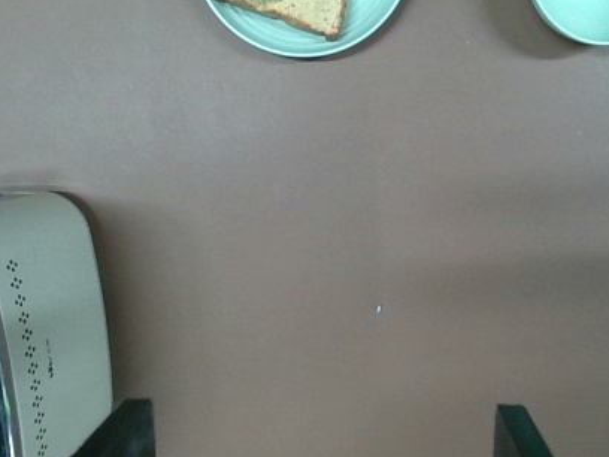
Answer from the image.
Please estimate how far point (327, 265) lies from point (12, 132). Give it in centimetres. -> 33
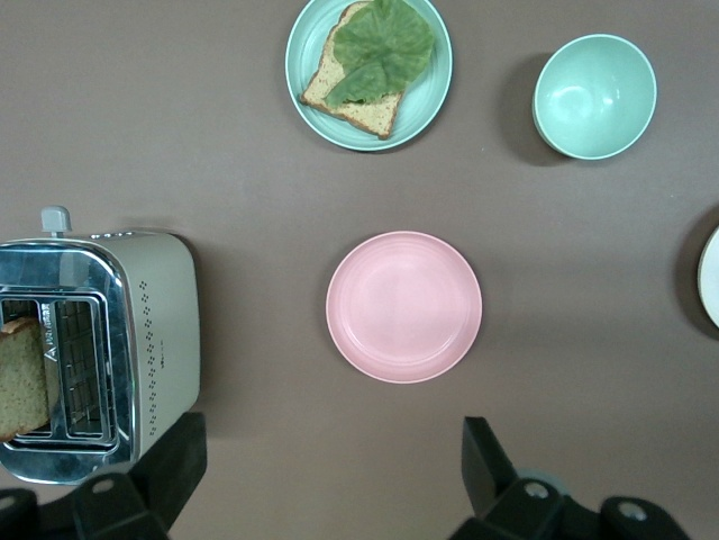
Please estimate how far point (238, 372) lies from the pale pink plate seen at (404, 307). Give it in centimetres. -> 25
